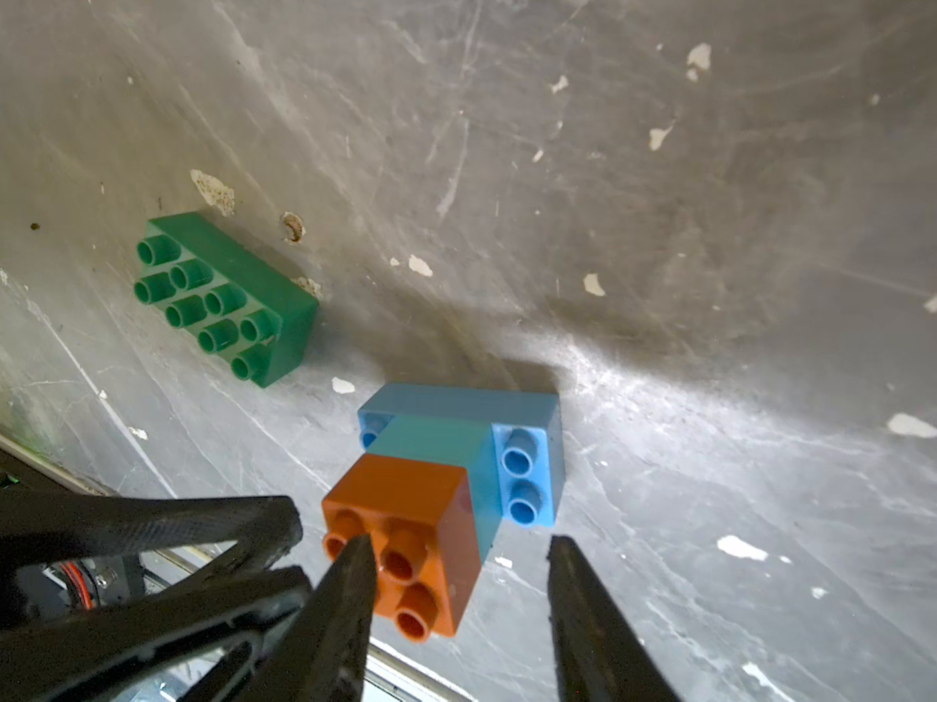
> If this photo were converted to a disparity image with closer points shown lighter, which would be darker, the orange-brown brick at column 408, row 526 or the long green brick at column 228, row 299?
the long green brick
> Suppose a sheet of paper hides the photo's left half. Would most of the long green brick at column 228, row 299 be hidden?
yes
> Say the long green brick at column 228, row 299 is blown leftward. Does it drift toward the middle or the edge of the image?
the edge
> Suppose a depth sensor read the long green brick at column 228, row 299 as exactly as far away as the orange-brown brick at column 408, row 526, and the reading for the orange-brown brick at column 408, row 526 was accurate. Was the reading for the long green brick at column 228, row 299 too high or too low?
too low
